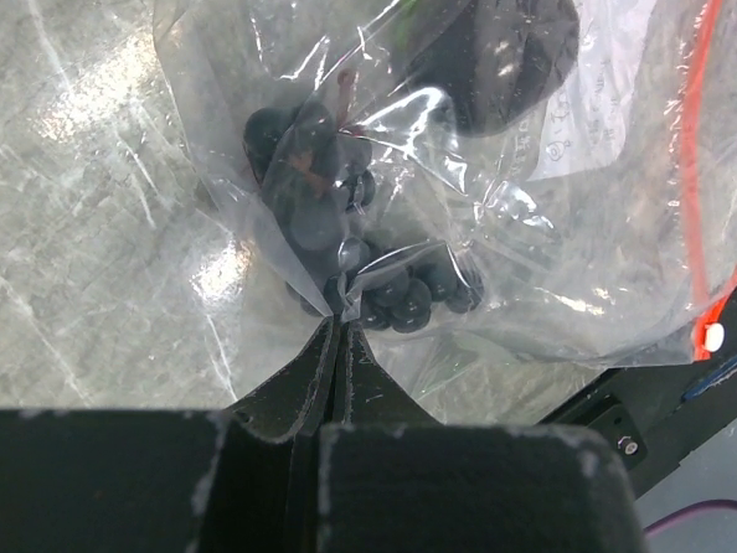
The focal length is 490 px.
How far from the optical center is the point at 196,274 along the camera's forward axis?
0.224 metres

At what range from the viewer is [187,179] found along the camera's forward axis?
20.7 cm

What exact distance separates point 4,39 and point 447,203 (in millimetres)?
187

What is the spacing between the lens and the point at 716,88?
0.262 metres

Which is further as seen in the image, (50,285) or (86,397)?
(86,397)

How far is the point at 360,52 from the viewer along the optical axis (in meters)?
0.201

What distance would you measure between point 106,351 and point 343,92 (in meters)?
0.161

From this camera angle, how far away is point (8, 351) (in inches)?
8.41

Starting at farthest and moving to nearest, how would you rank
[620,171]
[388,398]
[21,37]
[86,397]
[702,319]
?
[702,319], [620,171], [86,397], [21,37], [388,398]

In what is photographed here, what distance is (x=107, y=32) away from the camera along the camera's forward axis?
17.9 cm

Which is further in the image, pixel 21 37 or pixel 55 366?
pixel 55 366

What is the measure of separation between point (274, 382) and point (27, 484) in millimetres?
65

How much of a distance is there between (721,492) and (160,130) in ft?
1.662

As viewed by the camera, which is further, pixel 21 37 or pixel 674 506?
pixel 674 506

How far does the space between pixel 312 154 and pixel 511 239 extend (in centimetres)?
11.8

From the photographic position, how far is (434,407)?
295 mm

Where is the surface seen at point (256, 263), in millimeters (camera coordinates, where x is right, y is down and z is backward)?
(-53, -6, -230)

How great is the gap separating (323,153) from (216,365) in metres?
0.122

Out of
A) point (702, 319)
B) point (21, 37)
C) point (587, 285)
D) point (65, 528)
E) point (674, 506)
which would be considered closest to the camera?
point (65, 528)

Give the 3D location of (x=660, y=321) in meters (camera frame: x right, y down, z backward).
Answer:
(0.190, 0.029, -0.314)

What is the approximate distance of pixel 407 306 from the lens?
210 millimetres

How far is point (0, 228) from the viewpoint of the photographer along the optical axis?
0.194 m

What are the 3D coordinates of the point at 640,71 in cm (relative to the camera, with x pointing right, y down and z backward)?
(13.8, -10.4, -24.3)
